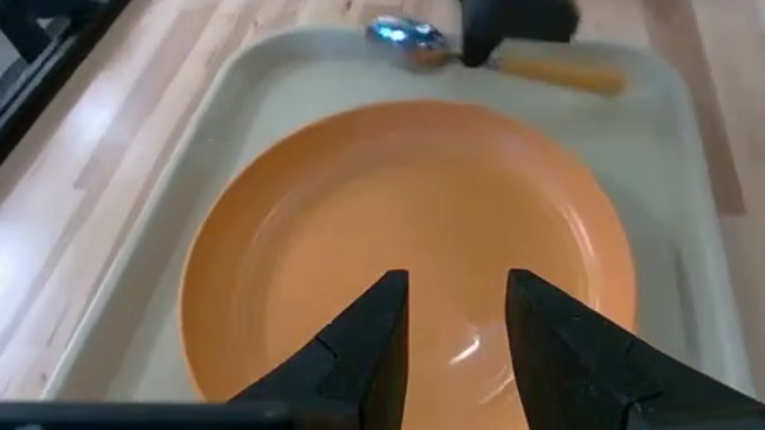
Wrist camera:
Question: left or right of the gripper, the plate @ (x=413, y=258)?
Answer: left

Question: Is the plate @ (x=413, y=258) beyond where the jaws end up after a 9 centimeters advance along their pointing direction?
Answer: Yes

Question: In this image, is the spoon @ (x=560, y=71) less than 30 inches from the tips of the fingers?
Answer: Yes

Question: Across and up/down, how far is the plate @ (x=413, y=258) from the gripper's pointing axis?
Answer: 1.2 centimeters to the left; 9.1 centimeters down

